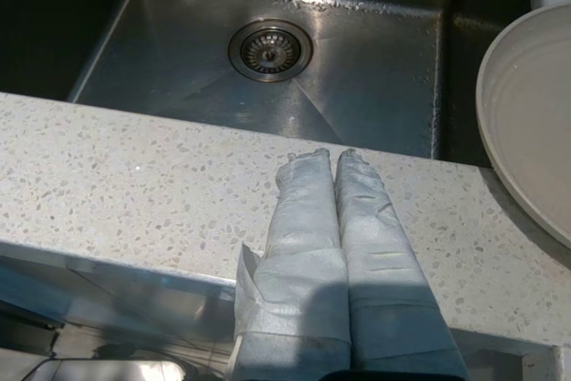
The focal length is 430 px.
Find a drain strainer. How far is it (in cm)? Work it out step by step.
Pixel: (271, 44)
Edge pixels: (228, 50), (311, 50)
Apparent span = 311 - 228 = 83 px
True span: about 11.3 cm
Distance from the camera = focal length * true span / apparent span = 430 * 11.3 / 83 = 58.5 cm
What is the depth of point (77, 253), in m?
0.238
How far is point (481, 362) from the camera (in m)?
0.244
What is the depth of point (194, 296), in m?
0.260
